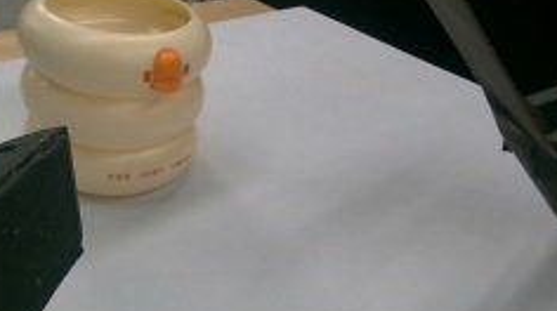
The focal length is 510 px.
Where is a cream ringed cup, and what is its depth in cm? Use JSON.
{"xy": [112, 83], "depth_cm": 25.4}
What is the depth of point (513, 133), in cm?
22.2
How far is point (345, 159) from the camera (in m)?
0.386
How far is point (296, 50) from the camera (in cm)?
54.7
